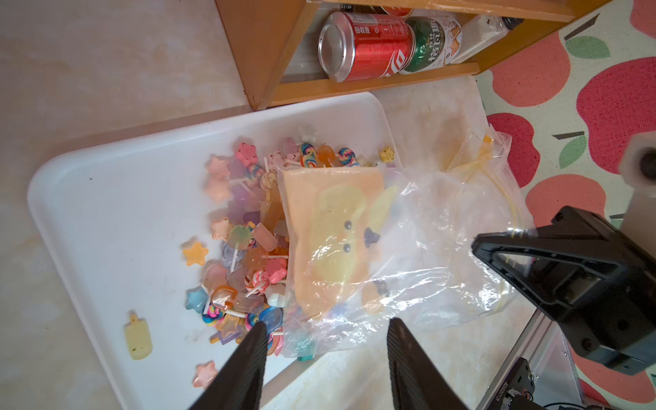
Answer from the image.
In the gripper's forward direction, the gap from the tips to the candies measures 12.8 centimeters.
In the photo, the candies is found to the left of the gripper.
